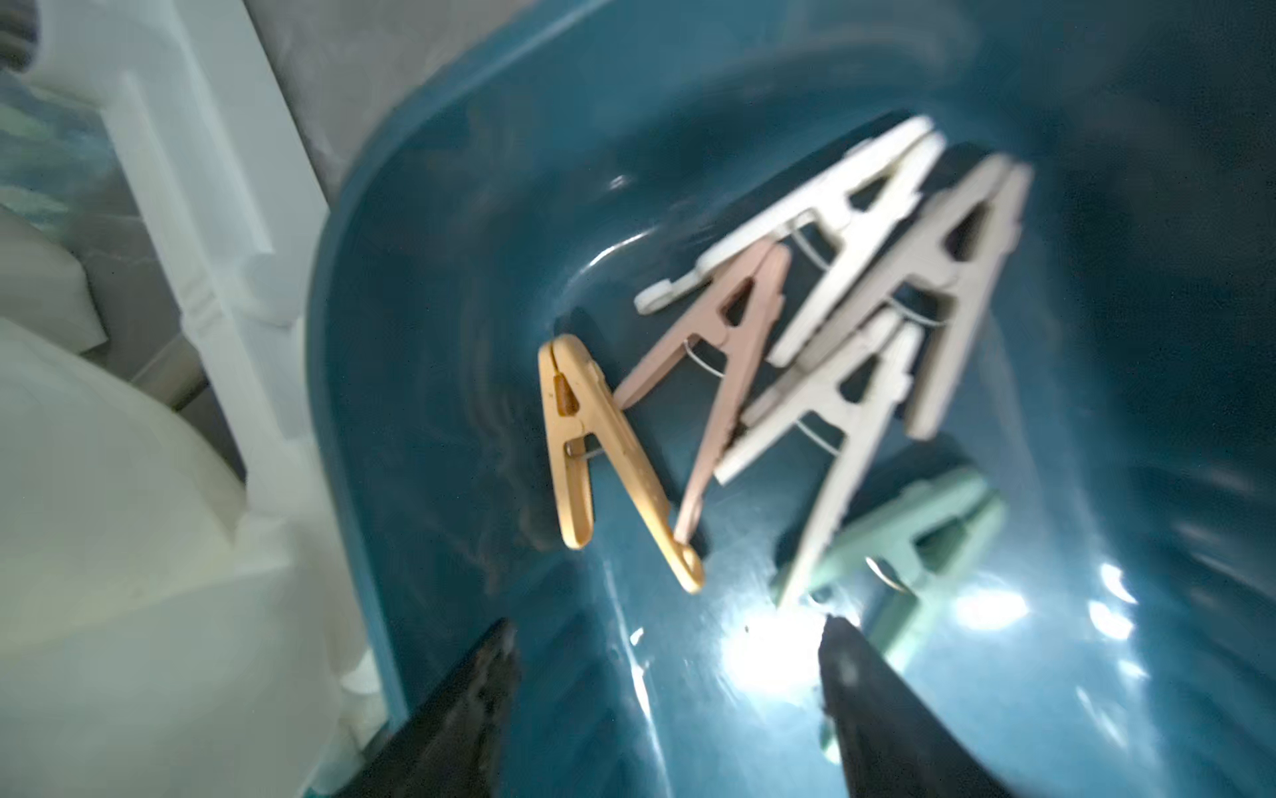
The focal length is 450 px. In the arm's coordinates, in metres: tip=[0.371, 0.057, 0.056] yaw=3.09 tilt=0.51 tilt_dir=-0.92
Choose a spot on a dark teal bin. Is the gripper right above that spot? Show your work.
Dark teal bin: pixel (415, 277)
Going straight down, the gripper lands at: (699, 575)
Gap right in the picture ≈ -0.057 m
Gap up in the picture ≈ 0.073 m
Picture right, in the arm's axes = (cos(yaw), sin(yaw)) = (cos(3.09), sin(3.09)) = (-0.999, 0.052)
Picture up, in the arm's axes = (-sin(yaw), cos(yaw)) = (-0.052, -0.999)
Move = gap right × picture right + gap up × picture up = -0.057 × (-0.999, 0.052) + 0.073 × (-0.052, -0.999) = (0.053, -0.076) m
New position = tip + move = (0.371, 0.057) + (0.053, -0.076) = (0.424, -0.019) m
Distance to move = √(0.053² + (-0.076)²) = 0.093 m
Lined up (within 0.02 m)? 0.093 ≥ 0.02, so no
